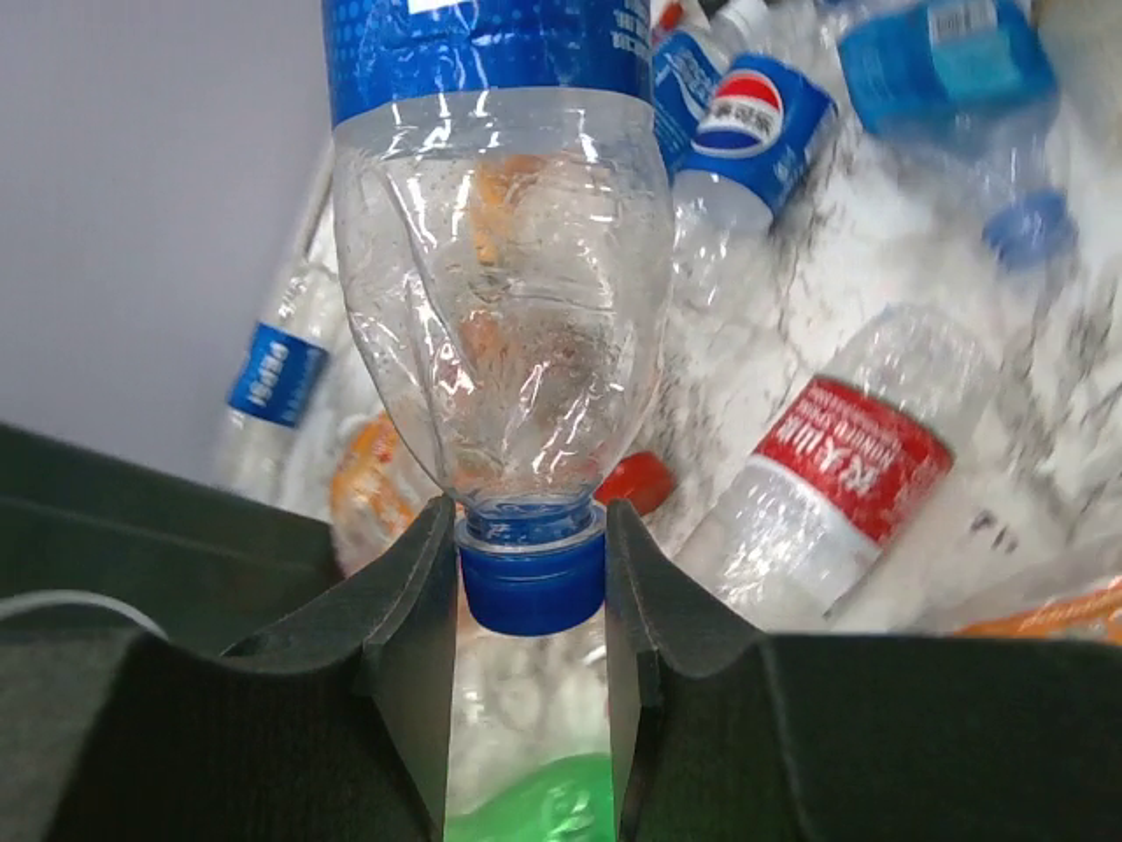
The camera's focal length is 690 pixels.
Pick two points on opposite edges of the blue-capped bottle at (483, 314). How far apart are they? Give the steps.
Real size ≈ 5.4 cm
Edges: (352, 322), (667, 304)
Apparent size = sqrt((667 - 352)^2 + (322 - 304)^2) = 316 px
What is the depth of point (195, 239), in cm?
65.3
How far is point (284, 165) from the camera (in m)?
0.72
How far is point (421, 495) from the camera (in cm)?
41.9
